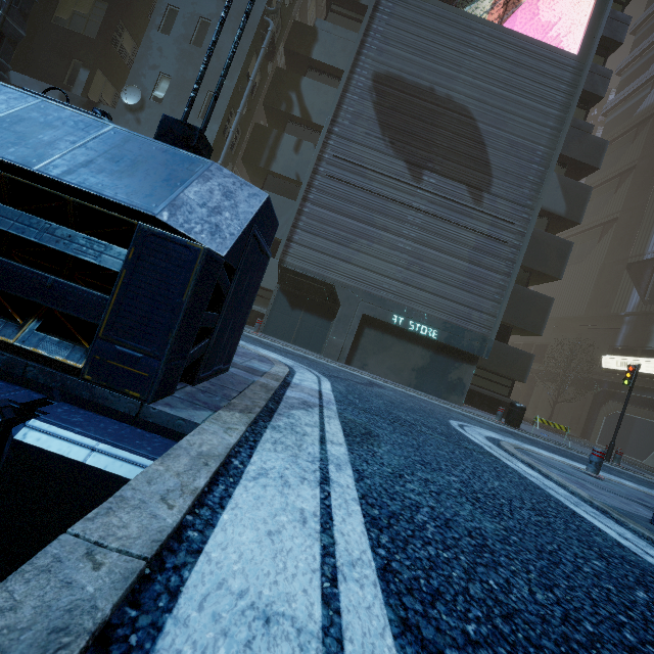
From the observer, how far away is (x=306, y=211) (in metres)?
13.1

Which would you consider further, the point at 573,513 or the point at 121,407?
the point at 573,513

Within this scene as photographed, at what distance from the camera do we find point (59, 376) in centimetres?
225

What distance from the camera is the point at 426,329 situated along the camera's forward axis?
515 inches

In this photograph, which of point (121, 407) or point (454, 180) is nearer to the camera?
point (121, 407)

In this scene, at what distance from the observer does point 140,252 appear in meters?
2.29

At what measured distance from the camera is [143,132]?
14422 mm

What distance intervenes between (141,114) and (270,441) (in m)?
17.5

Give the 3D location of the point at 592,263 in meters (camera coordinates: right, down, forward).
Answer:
(29.12, -7.01, 35.91)

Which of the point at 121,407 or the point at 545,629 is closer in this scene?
the point at 545,629

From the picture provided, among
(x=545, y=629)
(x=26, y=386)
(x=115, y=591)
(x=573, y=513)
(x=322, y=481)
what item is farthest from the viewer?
(x=573, y=513)

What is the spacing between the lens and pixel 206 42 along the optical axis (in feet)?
47.8

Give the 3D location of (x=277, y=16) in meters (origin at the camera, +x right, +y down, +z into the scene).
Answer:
(-2.51, -15.68, 16.53)

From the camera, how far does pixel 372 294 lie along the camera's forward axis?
13086 mm

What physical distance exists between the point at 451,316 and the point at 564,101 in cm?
1005

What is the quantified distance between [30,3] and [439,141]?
17196 mm

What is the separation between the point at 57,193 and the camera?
2.27 m

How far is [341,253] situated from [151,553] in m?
12.6

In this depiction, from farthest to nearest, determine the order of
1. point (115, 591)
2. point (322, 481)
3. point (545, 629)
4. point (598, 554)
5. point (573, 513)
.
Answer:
point (573, 513)
point (598, 554)
point (322, 481)
point (545, 629)
point (115, 591)

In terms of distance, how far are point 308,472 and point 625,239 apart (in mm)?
43823

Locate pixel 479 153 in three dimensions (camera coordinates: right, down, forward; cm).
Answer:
(622, -705, 1331)

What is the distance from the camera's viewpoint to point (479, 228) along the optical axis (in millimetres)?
13258

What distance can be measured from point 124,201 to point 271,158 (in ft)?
51.1
